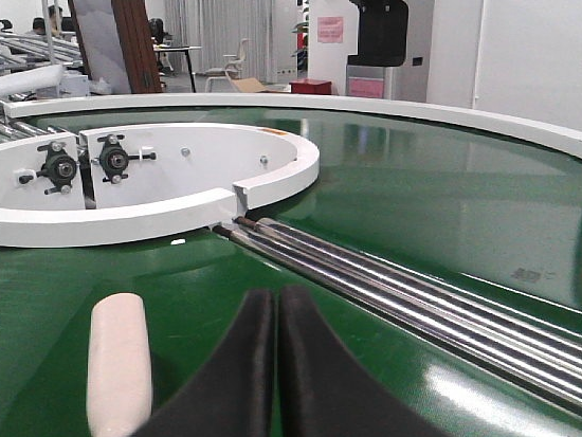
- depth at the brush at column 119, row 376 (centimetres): 31.2
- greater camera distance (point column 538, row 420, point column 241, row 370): point column 538, row 420
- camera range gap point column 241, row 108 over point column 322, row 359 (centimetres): 156.8
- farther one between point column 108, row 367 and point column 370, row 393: point column 108, row 367
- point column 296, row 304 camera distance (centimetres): 10.9
